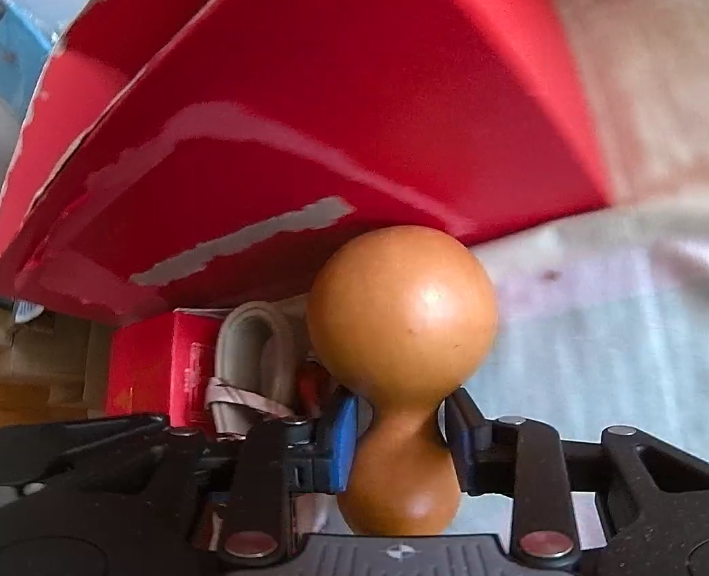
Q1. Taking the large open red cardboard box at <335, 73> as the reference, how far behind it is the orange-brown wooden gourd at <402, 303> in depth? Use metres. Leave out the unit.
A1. 0.024

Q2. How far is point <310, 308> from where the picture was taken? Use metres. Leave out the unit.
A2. 0.136

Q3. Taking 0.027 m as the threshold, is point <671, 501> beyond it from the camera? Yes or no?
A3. Yes.

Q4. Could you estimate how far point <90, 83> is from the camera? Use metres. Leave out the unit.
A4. 0.311

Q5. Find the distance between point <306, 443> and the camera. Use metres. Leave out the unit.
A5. 0.104

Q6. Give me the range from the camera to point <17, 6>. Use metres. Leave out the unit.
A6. 0.643

